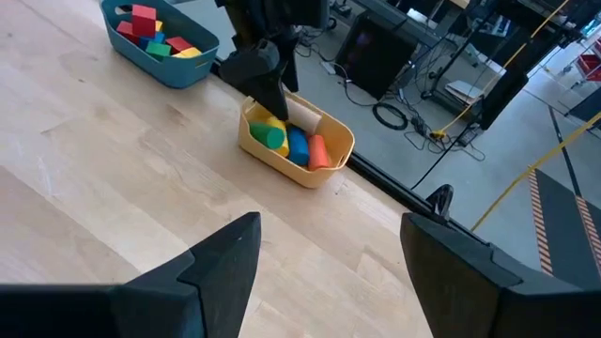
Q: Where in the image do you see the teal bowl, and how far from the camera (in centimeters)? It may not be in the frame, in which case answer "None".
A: (183, 69), 41.6 centimetres
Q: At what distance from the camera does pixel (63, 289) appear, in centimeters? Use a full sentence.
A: From the viewpoint of this photo, pixel (63, 289) is 3.6 centimetres away.
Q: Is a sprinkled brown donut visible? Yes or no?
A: No
